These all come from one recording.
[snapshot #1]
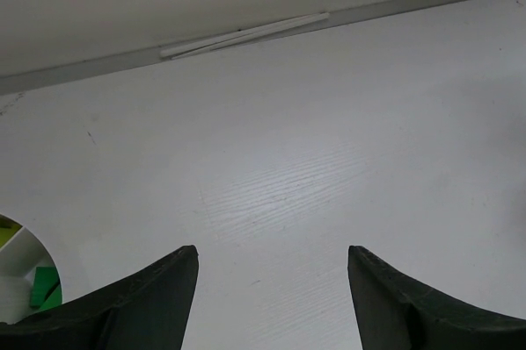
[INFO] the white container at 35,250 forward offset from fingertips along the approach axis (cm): 7
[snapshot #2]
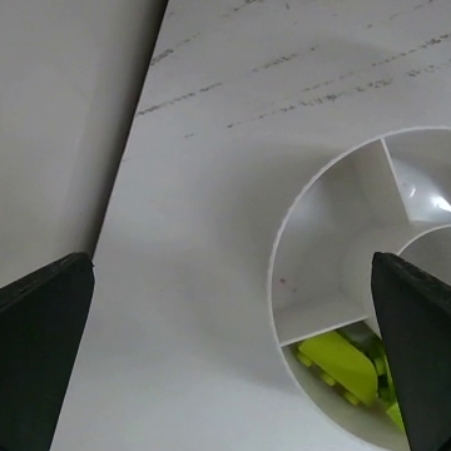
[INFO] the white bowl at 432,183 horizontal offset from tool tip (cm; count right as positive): 12
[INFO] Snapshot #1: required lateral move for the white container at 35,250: left
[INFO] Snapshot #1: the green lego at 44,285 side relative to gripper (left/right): left
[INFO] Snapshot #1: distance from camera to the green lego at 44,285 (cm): 28
